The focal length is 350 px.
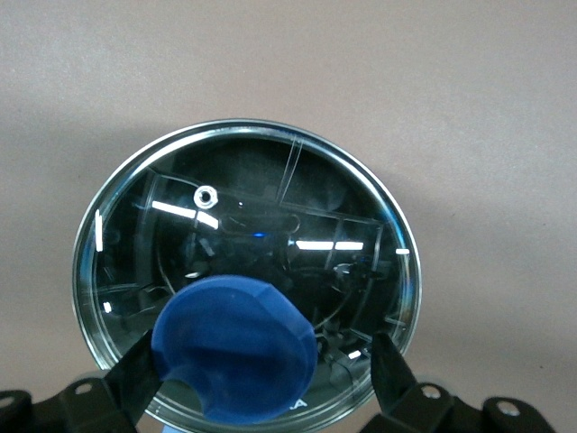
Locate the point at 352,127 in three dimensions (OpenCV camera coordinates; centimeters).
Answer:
(4.2, -6.3, 23.9)

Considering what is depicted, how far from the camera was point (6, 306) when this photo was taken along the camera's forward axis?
262 mm

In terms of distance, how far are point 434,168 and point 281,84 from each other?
120 millimetres

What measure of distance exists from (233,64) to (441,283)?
216 millimetres

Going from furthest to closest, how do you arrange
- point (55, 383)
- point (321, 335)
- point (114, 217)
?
point (55, 383)
point (321, 335)
point (114, 217)

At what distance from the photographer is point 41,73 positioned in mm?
231

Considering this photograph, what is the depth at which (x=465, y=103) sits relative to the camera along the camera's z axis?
0.236 meters

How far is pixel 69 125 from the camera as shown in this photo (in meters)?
0.237

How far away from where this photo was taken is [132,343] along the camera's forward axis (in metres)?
0.186

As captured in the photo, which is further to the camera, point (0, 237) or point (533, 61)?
point (0, 237)

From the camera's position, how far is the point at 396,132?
24.0cm

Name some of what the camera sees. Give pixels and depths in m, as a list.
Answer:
- blue knob [234, 347]: 0.129 m

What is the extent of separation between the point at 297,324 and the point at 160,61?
19.7cm

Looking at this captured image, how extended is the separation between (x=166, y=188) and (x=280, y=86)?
0.110 m

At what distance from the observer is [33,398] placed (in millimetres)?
277

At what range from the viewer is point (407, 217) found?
25.2cm

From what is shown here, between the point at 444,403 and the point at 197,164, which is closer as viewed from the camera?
the point at 444,403

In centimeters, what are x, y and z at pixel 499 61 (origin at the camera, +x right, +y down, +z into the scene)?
(13.9, -10.6, 23.1)
